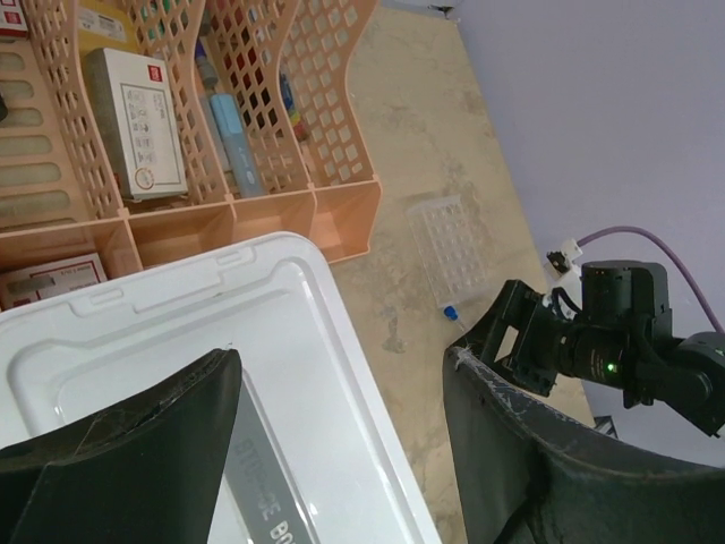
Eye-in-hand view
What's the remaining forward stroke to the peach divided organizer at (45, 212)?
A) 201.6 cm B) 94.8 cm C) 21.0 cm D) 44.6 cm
C
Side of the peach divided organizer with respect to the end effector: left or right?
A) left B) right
A
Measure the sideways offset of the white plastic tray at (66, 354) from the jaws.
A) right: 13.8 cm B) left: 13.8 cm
B
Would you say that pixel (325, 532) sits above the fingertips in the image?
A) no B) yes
A
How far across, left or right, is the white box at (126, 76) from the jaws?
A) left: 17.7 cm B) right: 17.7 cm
A
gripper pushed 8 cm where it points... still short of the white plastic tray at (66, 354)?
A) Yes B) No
B
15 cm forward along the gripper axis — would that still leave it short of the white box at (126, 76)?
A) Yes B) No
A
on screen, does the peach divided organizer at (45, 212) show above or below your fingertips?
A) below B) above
B
